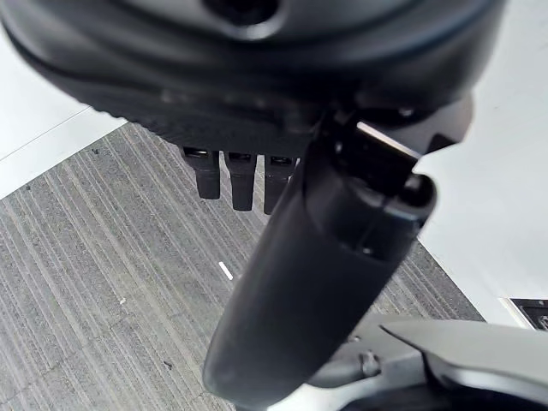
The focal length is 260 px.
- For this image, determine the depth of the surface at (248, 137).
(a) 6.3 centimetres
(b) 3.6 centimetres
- (a) 6.3 centimetres
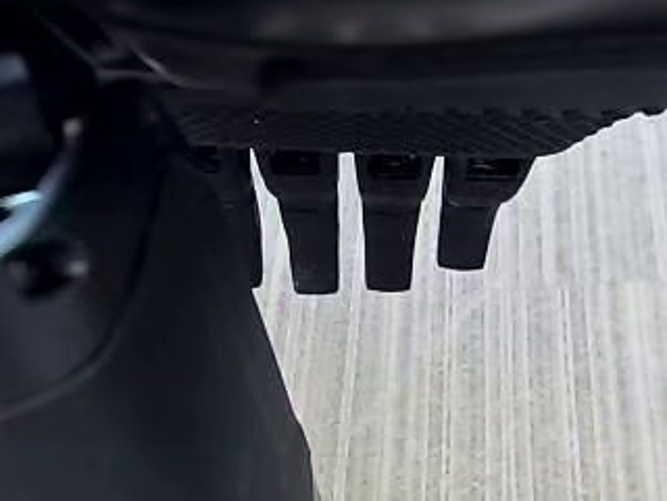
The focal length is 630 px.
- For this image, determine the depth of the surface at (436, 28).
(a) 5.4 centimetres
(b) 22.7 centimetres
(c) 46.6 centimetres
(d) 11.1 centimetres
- (a) 5.4 centimetres
